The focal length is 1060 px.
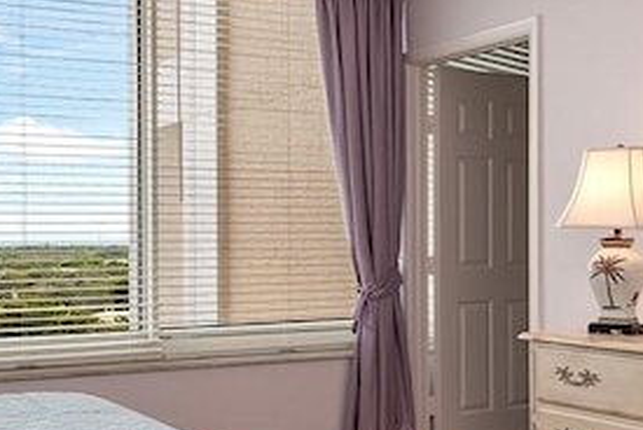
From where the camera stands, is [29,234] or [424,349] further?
[424,349]

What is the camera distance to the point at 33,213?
435 centimetres

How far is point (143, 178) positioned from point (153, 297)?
21.0 inches

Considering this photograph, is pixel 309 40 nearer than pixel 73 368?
No

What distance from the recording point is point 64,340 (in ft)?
14.4

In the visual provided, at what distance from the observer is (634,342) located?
11.4 feet

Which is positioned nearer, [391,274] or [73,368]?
[73,368]

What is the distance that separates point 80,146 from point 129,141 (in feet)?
0.79

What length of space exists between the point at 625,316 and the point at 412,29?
2.12 m

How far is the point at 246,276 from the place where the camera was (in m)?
4.95

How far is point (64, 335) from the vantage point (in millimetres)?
4433

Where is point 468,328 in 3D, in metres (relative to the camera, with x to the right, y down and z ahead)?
(0.75, 0.59, 5.53)

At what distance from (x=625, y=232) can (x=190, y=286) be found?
6.13 ft

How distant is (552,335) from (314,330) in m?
1.61

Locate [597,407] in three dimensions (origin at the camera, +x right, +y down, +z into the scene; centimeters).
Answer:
(90, 63, 355)

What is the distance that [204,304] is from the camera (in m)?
4.83

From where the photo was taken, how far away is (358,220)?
16.6 ft

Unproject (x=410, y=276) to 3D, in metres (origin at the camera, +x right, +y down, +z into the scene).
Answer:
(0.43, 0.31, 5.32)

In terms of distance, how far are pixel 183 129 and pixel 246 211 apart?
1.63ft

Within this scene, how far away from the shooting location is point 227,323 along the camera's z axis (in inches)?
192

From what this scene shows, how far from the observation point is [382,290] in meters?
5.13
